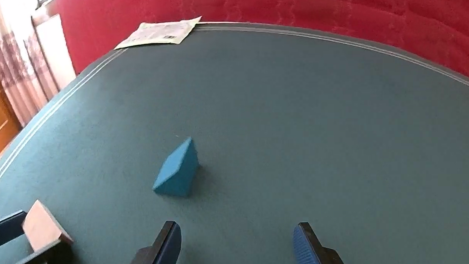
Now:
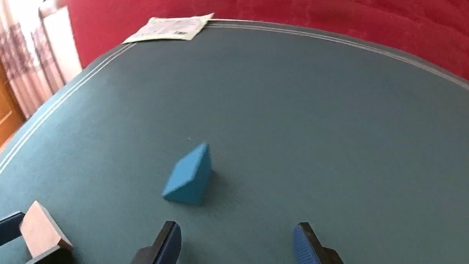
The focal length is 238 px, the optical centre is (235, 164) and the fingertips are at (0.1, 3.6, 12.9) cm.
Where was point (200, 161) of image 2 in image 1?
[184, 155]
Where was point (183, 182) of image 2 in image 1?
[169, 175]
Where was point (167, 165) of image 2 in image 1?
[158, 162]
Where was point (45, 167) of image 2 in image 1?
[45, 167]
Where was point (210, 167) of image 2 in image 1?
[196, 161]
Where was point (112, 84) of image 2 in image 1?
[106, 89]
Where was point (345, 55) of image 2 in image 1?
[335, 53]
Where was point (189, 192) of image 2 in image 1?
[177, 184]
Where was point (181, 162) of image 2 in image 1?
[170, 157]
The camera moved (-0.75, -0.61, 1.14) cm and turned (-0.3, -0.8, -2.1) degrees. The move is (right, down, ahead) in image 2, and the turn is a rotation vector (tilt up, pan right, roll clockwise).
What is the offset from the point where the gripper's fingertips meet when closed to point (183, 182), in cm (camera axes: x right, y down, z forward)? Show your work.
Same point in image 1: (169, 175)
Lens distortion: too large to triangulate
Depth ~ 12.6 cm
Right of the camera = (x - centre x) * depth / focal length = (183 - 235) * 12.6 / 238 = -2.8 cm
Down from the camera = (y - centre y) * depth / focal length = (182 - 164) * 12.6 / 238 = 1.0 cm
Offset = (right, down, depth) - fingertips = (-2.8, 1.0, 12.6) - (0.1, 3.6, 12.9) = (-2.9, -2.6, -0.3) cm
Between the fingers? no
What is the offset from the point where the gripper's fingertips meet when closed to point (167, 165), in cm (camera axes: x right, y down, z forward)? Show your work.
Same point in image 1: (158, 162)
Lens distortion: small
Without the rotation = (158, 162) rotated by (0.3, 0.8, 2.1) degrees = (162, 158)
Shift in y = 158 - 165 = -7 px, too small to triangulate
Depth ~ 16.6 cm
Right of the camera ~ -4.9 cm
Down from the camera ~ 0.1 cm
Offset = (right, down, depth) - fingertips = (-4.9, 0.1, 16.6) - (0.1, 3.6, 12.9) = (-5.0, -3.5, 3.7) cm
Between the fingers? no
